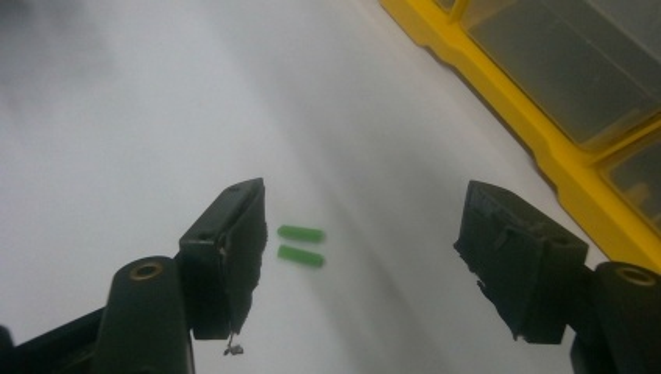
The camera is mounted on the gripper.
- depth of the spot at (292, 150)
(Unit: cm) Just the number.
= 21.5
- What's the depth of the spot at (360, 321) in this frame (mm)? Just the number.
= 180
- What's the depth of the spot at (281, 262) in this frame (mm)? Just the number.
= 189
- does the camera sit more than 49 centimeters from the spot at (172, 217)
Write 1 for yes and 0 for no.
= 0
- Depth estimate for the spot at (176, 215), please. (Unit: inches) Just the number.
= 7.8
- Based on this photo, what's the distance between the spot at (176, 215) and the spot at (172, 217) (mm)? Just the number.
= 3
